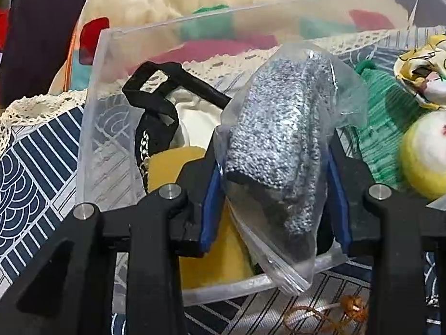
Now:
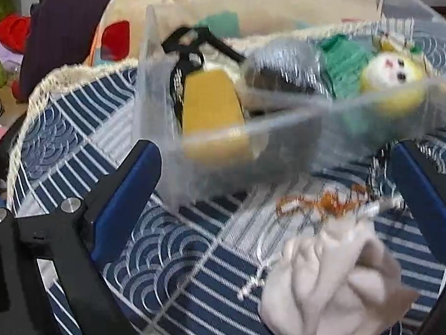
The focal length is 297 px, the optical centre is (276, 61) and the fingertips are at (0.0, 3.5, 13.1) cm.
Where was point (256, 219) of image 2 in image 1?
[258, 326]
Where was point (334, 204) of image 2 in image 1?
[354, 310]
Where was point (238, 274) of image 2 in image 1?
out of view
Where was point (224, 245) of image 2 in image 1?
out of view
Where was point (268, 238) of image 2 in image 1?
out of view
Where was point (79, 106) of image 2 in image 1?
[38, 154]
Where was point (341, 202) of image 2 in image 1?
[363, 305]
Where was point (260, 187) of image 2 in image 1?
[261, 293]
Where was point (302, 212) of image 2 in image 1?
[315, 319]
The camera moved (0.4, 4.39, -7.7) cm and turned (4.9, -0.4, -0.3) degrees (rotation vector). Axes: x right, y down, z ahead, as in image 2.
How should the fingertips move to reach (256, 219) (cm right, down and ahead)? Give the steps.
In image 1: (258, 326)
Lens distortion: too large to triangulate
Depth by eye ~ 17.3 cm
Right of the camera ~ -1.3 cm
Down from the camera ~ 10.2 cm
Offset = (right, down, depth) - fingertips = (-1.3, 10.2, 17.3) - (0.0, 3.5, 13.1) = (-1.3, 6.7, 4.2) cm
Is that point where the fingertips would close? no
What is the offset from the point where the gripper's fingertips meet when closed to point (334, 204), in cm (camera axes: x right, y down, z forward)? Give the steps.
In image 1: (354, 310)
Lens distortion: too large to triangulate
Depth by eye ~ 17.7 cm
Right of the camera ~ 3.8 cm
Down from the camera ~ 9.4 cm
Offset = (right, down, depth) - fingertips = (3.8, 9.4, 17.7) - (0.0, 3.5, 13.1) = (3.8, 5.9, 4.6) cm
Is that point where the fingertips would close? no
